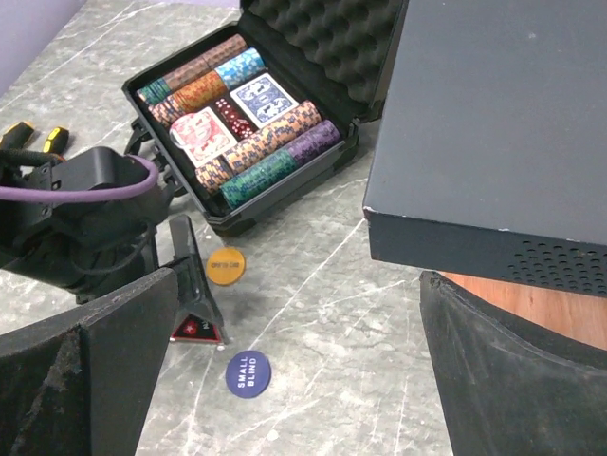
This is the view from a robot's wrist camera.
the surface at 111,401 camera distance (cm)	10
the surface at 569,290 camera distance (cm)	16
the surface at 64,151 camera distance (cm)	64
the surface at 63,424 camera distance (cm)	8
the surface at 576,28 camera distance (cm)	17
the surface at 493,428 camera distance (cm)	9
